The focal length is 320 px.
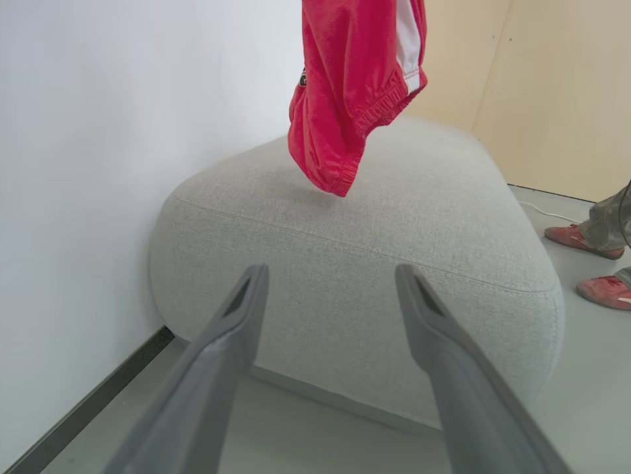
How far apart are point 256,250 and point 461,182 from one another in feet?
1.11

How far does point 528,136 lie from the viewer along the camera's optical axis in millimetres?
1530

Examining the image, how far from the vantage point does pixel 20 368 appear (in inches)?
15.09

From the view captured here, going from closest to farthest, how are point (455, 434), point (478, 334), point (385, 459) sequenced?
point (455, 434) → point (478, 334) → point (385, 459)

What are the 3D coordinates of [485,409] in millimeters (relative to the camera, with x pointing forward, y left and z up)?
(61, -33, -34)

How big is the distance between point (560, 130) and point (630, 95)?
32.1 cm

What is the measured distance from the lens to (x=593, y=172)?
1494 mm

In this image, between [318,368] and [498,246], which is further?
[318,368]

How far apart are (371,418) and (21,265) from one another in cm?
49.9

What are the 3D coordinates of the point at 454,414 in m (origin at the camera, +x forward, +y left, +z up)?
(0.069, -0.030, -0.039)

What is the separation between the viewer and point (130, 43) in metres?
0.38

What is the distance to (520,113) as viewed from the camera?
59.10 inches

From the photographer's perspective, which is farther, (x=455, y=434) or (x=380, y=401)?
(x=380, y=401)

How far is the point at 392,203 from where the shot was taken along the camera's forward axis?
0.41 meters

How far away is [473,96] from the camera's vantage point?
1.54 meters

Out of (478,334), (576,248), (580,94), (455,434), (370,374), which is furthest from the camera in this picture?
(580,94)

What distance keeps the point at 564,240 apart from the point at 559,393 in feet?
2.48

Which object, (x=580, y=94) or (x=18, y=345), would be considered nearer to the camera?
(x=18, y=345)

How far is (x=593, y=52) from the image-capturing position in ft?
4.27

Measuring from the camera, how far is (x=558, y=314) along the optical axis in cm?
33.8

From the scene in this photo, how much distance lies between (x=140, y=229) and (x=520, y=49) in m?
1.74

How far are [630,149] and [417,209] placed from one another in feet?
5.78

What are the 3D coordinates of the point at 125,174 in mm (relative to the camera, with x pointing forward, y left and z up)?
(439, 251, 83)
